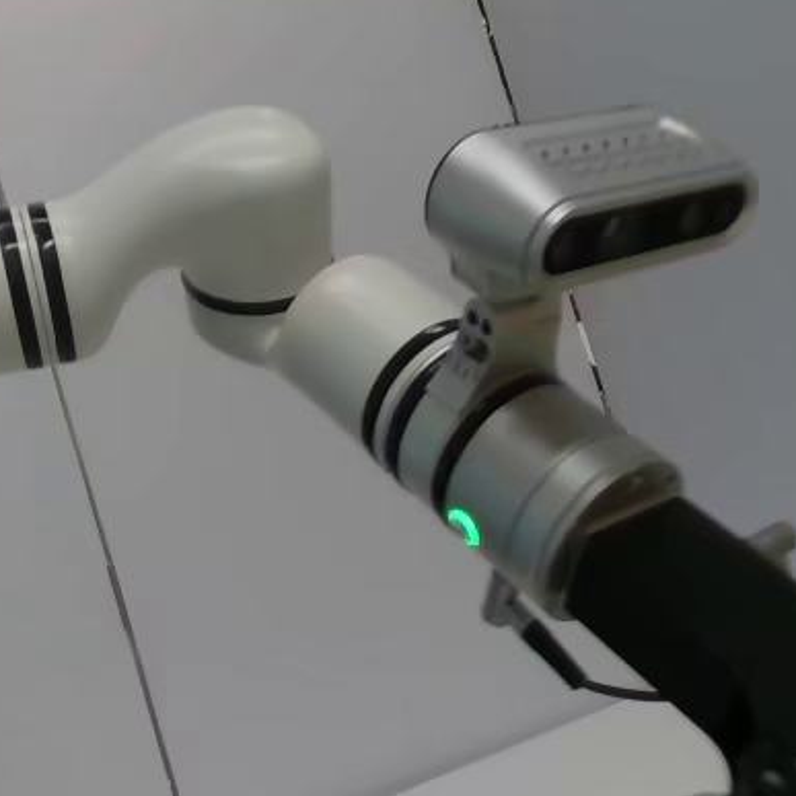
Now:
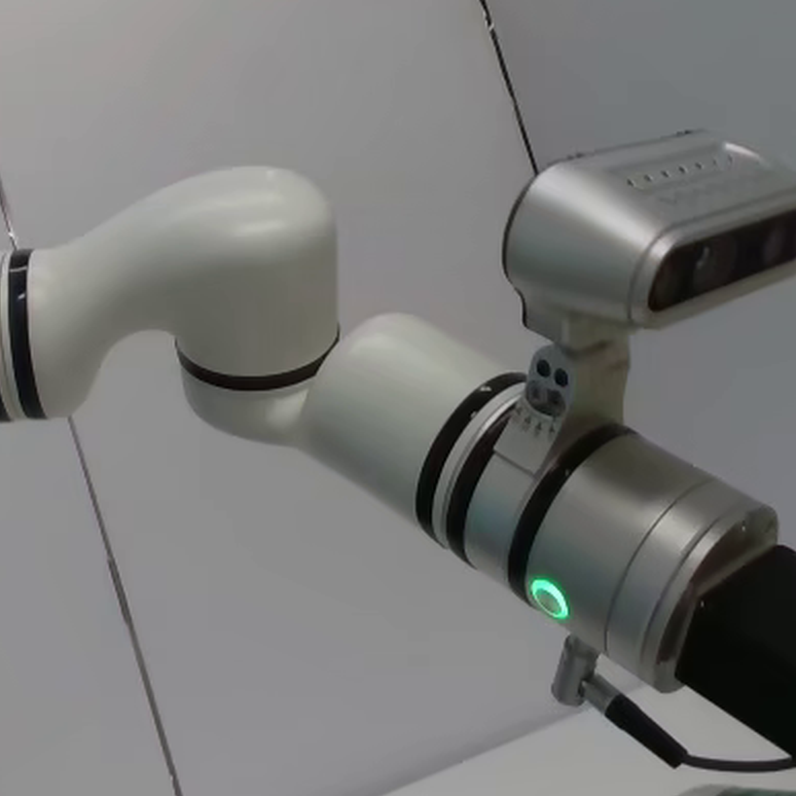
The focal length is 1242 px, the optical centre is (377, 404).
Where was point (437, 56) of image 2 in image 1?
[435, 62]
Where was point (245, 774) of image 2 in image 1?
[242, 779]
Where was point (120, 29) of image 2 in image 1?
[119, 34]
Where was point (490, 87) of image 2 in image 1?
[489, 93]
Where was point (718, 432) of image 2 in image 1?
[716, 439]
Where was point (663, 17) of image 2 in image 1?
[661, 24]
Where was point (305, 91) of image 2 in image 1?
[304, 96]
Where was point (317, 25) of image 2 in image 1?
[316, 31]
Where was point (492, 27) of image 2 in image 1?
[491, 34]
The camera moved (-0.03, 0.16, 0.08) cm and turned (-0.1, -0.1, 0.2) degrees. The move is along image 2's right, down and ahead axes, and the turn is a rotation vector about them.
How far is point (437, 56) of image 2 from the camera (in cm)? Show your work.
Match in image 1: (435, 62)
Lens distortion: small
Without the rotation = (435, 62) rotated by (0.1, 0.1, -0.2) degrees = (436, 59)
Disparity in y = 59 - 56 = 3 px, too small to triangulate
Depth ≈ 96.2 cm
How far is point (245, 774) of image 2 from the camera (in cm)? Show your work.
Match in image 1: (242, 779)
Lens distortion: small
Without the rotation = (242, 779) rotated by (0.1, 0.1, -0.2) degrees = (246, 777)
Disparity in y = 777 - 774 = 3 px, too small to triangulate
Depth ≈ 84.2 cm
